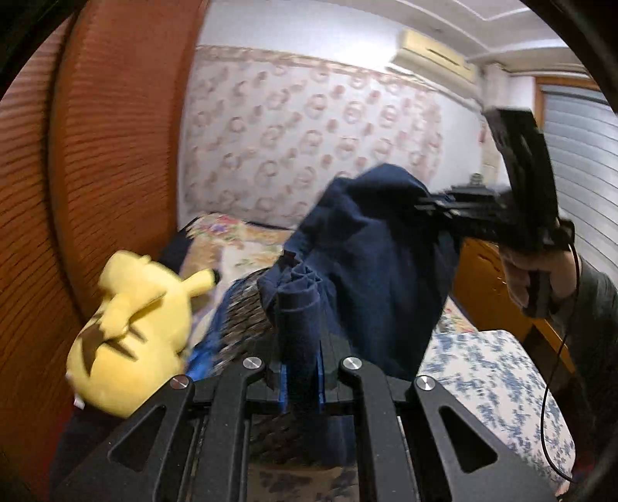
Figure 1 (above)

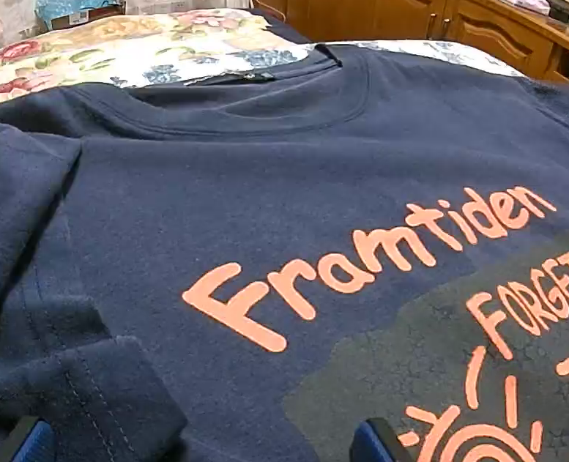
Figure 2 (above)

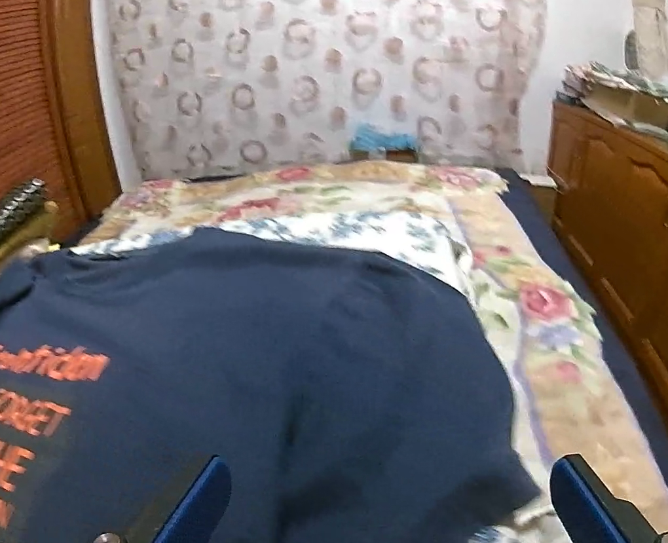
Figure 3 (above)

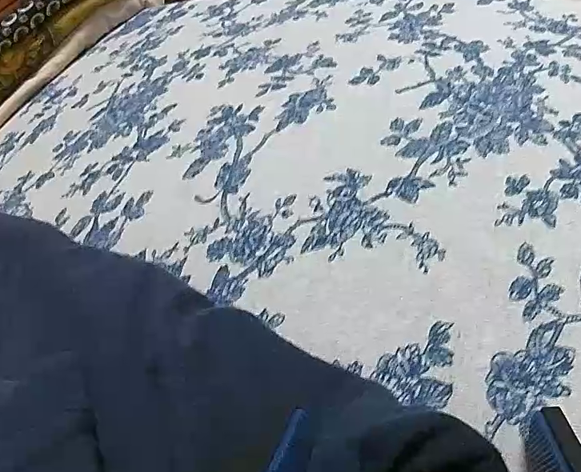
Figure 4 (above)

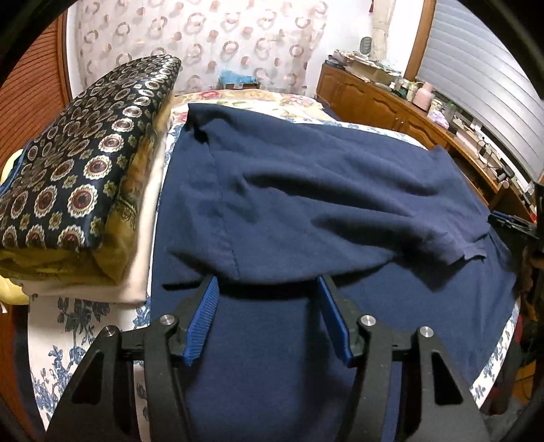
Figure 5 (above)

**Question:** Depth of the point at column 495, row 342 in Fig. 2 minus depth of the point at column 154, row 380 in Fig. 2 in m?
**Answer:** approximately 0.04 m

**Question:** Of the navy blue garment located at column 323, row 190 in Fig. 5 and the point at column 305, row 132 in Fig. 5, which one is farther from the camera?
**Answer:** the point at column 305, row 132 in Fig. 5

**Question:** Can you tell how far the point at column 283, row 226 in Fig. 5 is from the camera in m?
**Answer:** approximately 0.14 m

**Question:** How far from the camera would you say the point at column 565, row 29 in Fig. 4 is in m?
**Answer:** approximately 0.24 m

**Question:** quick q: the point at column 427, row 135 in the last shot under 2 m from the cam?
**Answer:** yes

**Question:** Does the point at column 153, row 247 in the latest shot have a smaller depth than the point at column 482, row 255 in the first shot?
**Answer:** yes

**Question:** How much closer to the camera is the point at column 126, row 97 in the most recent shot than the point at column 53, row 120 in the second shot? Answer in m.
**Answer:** 0.08 m

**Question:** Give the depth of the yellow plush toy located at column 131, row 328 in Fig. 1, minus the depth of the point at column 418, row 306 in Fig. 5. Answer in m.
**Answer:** 0.24 m

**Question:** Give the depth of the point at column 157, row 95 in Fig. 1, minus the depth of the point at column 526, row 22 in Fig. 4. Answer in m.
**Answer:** 0.35 m

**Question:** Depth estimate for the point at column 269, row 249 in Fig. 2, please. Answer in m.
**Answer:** approximately 0.16 m

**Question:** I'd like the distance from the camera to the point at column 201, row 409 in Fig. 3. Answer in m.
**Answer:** approximately 0.21 m

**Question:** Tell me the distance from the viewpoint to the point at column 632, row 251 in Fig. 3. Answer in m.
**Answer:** approximately 1.13 m

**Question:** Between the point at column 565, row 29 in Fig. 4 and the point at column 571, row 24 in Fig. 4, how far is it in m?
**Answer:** approximately 0.01 m

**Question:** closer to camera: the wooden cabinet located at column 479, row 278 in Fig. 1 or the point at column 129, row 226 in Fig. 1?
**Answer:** the point at column 129, row 226 in Fig. 1

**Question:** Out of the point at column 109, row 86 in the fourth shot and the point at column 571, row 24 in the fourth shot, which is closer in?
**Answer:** the point at column 571, row 24 in the fourth shot

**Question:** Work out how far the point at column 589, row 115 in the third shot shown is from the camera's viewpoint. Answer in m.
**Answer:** approximately 1.38 m

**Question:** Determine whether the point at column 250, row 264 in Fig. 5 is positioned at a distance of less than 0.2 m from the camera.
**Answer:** yes

